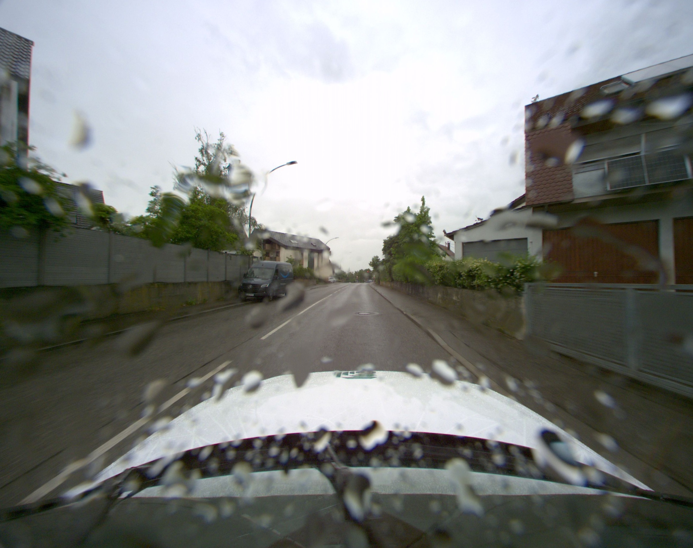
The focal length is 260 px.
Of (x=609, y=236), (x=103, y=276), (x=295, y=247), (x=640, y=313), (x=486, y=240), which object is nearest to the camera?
(x=640, y=313)

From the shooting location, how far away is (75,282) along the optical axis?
7.92 meters

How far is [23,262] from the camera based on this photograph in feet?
22.0

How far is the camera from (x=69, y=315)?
7.62 meters

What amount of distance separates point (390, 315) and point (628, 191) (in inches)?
351

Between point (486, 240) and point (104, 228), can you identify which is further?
point (486, 240)

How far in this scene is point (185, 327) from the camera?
8.03 meters

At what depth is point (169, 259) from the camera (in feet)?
38.8

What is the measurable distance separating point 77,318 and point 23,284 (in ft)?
4.96

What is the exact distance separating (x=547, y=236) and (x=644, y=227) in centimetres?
283

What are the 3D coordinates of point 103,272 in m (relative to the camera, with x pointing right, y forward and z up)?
(-8.41, 8.80, -0.01)

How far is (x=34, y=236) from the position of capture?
6.91 metres

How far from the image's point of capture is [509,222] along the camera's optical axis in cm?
1188

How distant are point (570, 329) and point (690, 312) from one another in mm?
1670

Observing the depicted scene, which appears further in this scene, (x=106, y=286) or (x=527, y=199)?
(x=527, y=199)

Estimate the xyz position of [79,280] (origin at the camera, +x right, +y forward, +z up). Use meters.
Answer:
(-8.42, 8.03, -0.23)

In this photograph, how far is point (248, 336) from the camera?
21.7 feet

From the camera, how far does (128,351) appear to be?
5.49m

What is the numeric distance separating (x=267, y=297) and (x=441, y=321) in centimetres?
1145

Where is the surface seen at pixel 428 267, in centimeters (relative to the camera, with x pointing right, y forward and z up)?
(385, 1287, 21)

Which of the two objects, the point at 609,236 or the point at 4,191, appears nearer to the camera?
the point at 4,191

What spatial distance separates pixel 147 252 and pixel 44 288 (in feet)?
12.1

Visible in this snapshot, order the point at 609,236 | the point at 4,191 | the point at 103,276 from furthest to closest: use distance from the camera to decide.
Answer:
the point at 609,236 > the point at 103,276 > the point at 4,191
